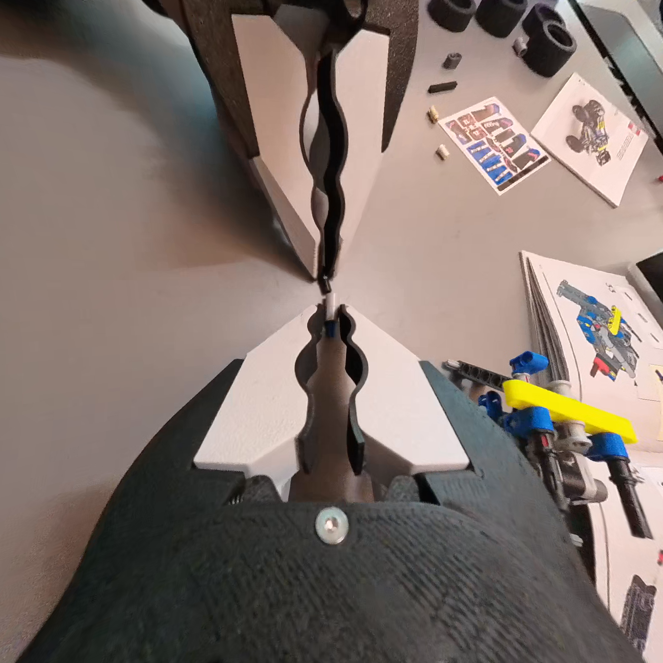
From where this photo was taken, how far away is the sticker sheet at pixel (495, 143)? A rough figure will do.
Approx. 238 millimeters.
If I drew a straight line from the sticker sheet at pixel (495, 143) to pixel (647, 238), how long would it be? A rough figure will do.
Approx. 168 millimeters.
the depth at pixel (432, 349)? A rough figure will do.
Approx. 168 millimeters.
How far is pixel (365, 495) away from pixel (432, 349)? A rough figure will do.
Approx. 88 millimeters.
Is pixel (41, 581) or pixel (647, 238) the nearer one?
Pixel (41, 581).
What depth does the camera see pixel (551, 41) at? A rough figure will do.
Approx. 265 millimeters.
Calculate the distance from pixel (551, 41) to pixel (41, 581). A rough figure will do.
Approx. 511 millimeters.
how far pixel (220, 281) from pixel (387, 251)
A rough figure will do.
Approx. 103 millimeters.
